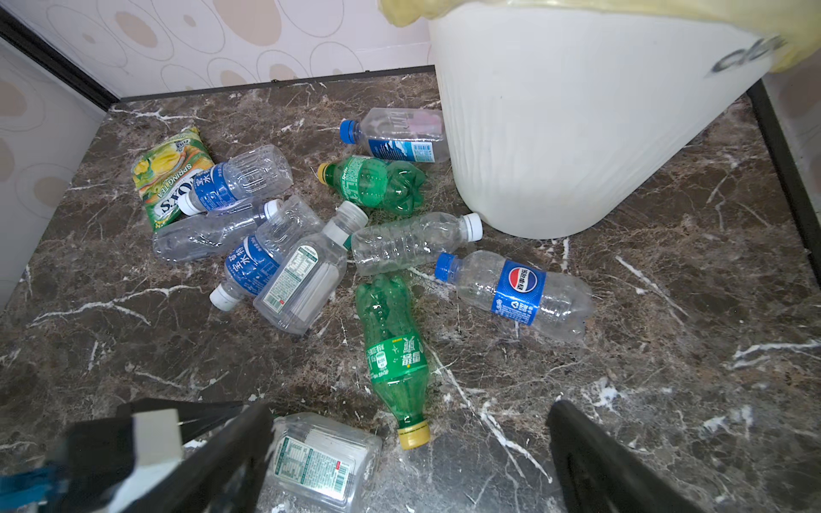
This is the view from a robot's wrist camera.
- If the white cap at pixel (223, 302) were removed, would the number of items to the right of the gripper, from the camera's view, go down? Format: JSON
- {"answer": "no"}
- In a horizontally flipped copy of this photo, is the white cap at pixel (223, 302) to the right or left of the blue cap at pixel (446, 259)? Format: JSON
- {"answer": "right"}
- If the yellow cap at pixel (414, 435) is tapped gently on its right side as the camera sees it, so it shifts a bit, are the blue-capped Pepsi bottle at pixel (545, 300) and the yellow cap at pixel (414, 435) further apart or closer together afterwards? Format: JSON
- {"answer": "further apart"}
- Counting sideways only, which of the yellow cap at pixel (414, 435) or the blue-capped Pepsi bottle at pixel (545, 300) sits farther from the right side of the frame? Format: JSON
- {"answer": "the yellow cap"}
